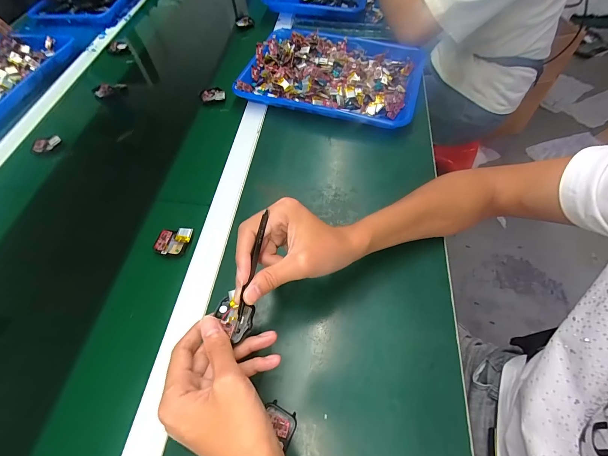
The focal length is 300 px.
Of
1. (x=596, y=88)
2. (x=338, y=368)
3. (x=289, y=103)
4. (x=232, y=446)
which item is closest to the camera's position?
(x=232, y=446)

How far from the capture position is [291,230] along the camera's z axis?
28.5 centimetres

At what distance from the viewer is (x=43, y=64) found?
0.642 metres

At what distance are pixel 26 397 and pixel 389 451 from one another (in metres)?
0.849

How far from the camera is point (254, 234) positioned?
0.887ft

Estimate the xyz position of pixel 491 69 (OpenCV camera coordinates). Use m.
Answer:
(0.468, -0.395, 0.742)

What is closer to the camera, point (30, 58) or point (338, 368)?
point (338, 368)

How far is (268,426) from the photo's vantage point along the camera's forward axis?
0.221 metres

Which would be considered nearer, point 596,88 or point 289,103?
point 289,103

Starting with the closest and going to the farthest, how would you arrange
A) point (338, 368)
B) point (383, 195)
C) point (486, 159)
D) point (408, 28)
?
point (338, 368), point (383, 195), point (408, 28), point (486, 159)

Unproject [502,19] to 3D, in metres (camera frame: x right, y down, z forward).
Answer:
(0.430, -0.450, 0.643)

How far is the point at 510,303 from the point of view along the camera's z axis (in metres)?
1.043

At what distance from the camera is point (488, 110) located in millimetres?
792

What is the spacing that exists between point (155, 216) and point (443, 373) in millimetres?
416

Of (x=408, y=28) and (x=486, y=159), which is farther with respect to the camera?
(x=486, y=159)

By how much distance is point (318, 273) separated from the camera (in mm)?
285

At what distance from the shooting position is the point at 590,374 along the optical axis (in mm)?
276

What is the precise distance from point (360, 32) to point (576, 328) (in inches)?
27.14

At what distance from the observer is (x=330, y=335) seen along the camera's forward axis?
0.347 meters

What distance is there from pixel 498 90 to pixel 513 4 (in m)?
0.206

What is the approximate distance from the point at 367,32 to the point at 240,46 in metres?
0.326

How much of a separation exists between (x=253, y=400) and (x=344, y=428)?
0.130 meters

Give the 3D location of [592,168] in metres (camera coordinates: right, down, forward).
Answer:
(0.267, -0.056, 0.276)
